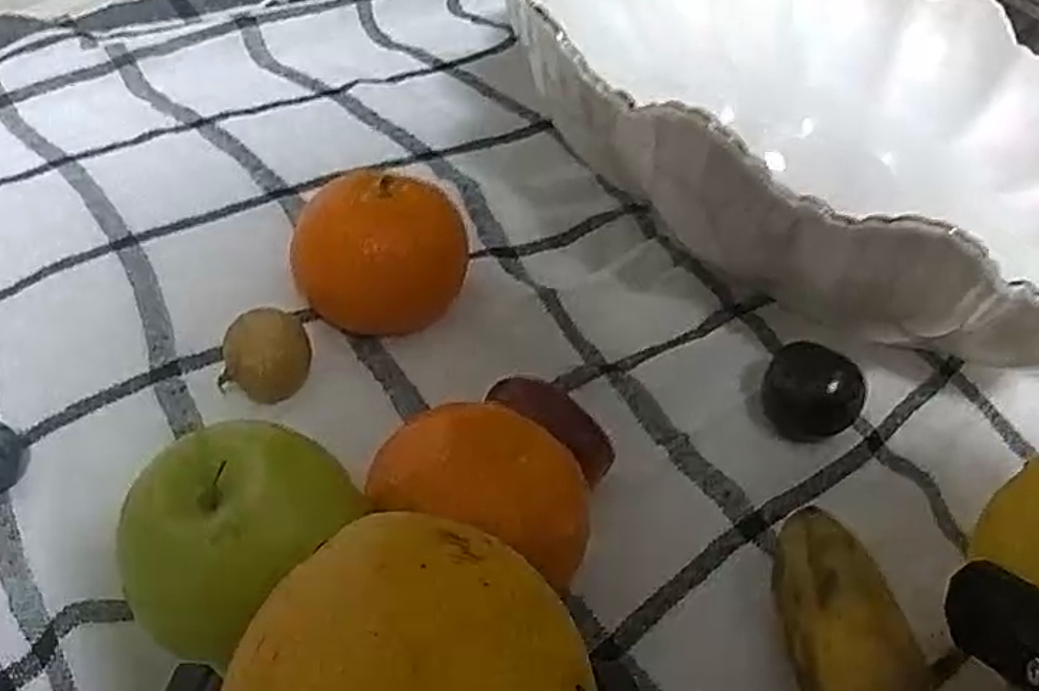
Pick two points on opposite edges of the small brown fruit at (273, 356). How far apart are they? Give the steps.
True size ≈ 2.3 cm
Opposite edges: (221, 354), (311, 358)
Size in pixels = √((311 - 221)² + (358 - 354)²) = 90 px
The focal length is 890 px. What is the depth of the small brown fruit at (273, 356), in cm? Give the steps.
Distance from the camera = focal length × true size / size in pixels = 890 × 2.3 / 90 = 22.7 cm
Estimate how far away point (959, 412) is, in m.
0.23
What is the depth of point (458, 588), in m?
0.10
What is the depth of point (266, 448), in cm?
16.0
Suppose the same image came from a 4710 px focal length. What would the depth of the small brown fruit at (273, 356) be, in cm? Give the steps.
Distance from the camera = focal length × true size / size in pixels = 4710 × 2.3 / 90 = 120.4 cm
